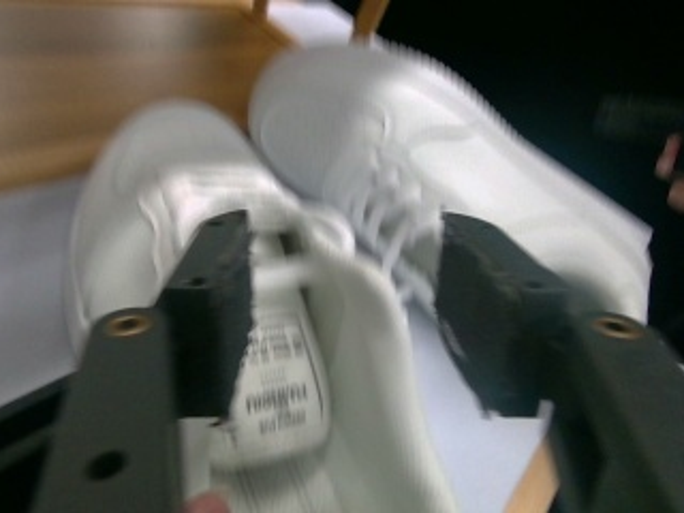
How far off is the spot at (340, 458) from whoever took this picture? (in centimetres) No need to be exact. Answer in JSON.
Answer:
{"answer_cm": 16}
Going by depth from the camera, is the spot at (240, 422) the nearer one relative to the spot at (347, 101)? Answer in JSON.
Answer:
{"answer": true}
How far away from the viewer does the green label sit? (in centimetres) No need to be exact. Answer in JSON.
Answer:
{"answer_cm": null}
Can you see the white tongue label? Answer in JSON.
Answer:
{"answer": true}
